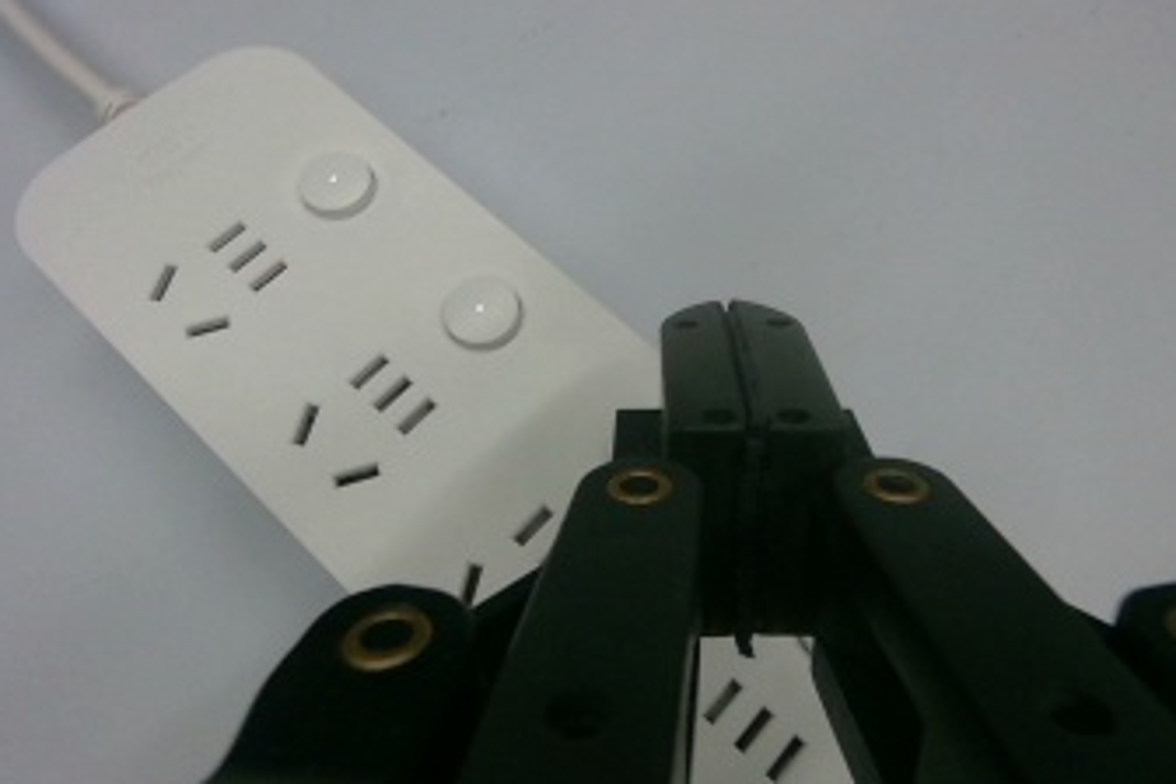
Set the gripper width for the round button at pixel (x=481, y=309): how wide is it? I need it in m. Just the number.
0.014
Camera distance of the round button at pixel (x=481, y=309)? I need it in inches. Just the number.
5.6
